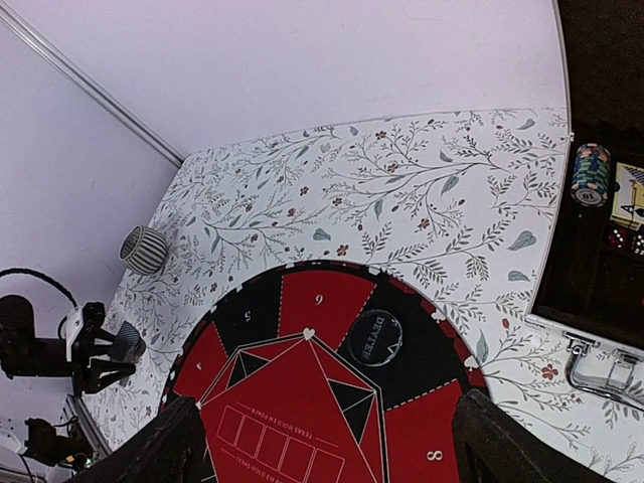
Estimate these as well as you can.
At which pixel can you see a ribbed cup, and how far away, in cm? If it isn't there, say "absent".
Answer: <146, 251>, 62.0 centimetres
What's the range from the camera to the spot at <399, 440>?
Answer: Estimated at 27.8 centimetres.
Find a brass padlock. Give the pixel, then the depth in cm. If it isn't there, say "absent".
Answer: absent
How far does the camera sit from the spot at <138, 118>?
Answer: It's roughly 77.9 centimetres from the lens.
